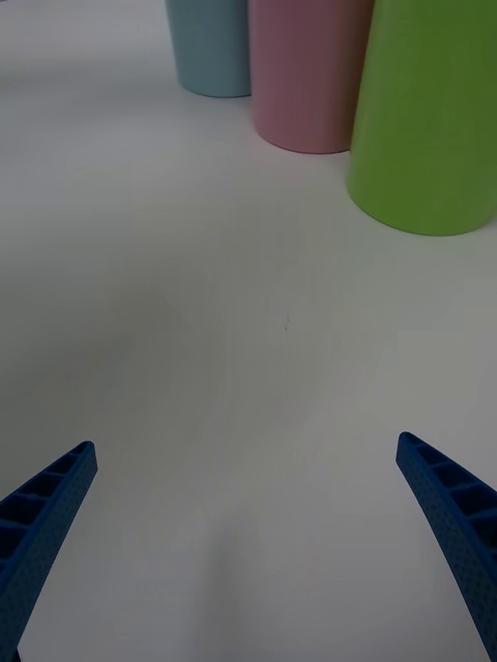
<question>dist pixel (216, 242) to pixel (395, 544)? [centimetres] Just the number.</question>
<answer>27.4</answer>
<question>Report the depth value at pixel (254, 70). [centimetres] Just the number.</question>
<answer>43.3</answer>
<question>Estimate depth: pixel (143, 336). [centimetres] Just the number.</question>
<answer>31.1</answer>
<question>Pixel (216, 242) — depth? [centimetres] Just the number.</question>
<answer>37.4</answer>
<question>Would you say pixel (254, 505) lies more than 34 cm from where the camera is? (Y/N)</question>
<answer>N</answer>
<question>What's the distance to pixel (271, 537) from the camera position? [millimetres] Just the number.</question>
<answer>231</answer>
